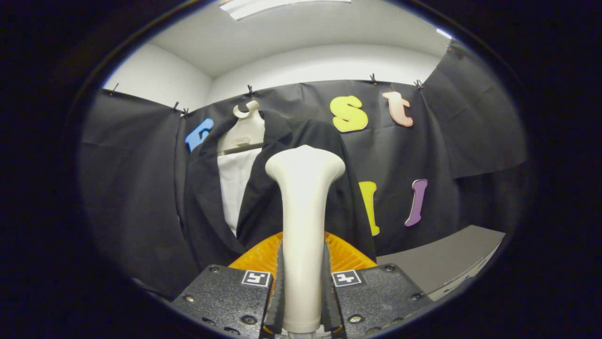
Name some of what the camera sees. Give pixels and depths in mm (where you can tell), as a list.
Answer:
- cream garment steamer (303,206): 119 mm
- hanger (245,132)
- dark jacket (264,206): 248 mm

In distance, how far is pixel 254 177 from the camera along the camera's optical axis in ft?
0.82

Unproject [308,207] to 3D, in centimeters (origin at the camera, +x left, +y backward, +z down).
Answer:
(-0.3, -11.9, 3.3)

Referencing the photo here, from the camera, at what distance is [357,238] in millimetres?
251

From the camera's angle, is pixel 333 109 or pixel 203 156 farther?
pixel 333 109

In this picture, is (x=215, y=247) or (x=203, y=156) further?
(x=203, y=156)

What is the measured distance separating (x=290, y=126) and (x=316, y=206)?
231 millimetres

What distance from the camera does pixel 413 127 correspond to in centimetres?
67.5

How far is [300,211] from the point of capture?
0.12 m

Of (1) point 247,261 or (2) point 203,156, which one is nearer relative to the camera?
(1) point 247,261

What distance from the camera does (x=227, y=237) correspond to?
0.773ft

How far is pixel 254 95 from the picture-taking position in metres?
0.86

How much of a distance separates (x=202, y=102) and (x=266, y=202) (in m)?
1.62

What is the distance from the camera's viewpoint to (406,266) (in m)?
0.28

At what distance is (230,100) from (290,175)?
3.466ft

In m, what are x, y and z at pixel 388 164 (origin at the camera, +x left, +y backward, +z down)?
(-0.416, -0.675, -0.041)

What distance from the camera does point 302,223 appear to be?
0.11 meters

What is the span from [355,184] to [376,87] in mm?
861
